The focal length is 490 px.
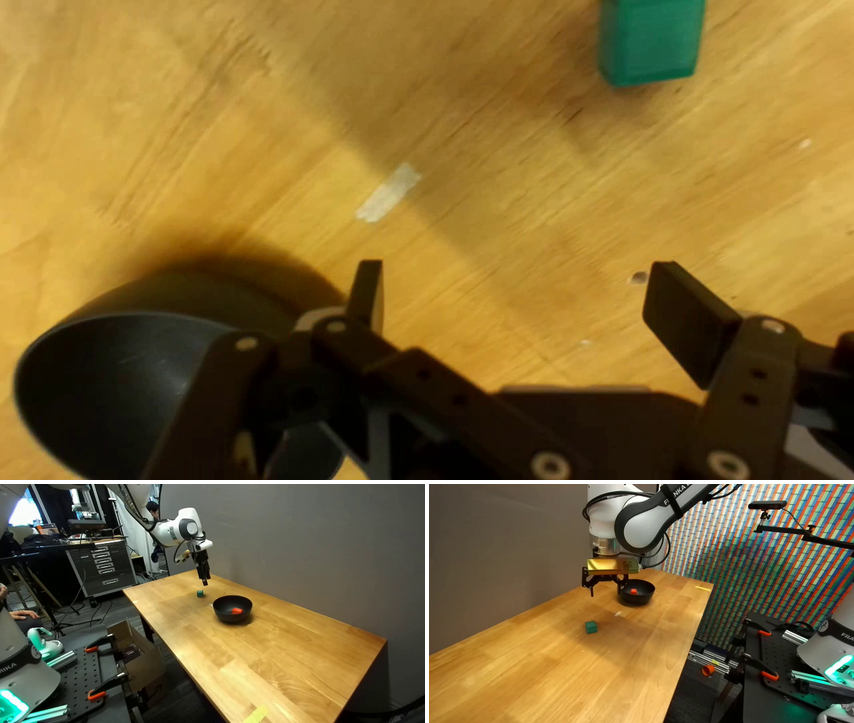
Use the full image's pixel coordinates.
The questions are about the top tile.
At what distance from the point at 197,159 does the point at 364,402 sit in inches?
7.78

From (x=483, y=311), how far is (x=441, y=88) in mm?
141

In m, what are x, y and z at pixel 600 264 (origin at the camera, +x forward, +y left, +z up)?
(0.285, -0.100, -0.013)

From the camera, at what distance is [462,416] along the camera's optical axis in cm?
8.0

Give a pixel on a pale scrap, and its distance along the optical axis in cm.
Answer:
(388, 193), 25.9 cm

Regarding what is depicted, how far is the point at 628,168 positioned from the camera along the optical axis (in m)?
0.25

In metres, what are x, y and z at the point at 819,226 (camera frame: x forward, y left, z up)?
(0.271, -0.216, 0.009)

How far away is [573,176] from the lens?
0.25 meters

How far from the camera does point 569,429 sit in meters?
0.09

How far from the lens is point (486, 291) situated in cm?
29.6

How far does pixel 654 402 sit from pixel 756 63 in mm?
201

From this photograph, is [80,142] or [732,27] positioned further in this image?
[80,142]

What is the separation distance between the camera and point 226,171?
0.825ft

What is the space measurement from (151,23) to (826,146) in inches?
12.74

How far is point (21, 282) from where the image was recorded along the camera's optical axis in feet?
0.96

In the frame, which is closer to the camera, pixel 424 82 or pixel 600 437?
pixel 600 437

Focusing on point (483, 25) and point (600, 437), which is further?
point (483, 25)

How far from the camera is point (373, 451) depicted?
0.10 metres
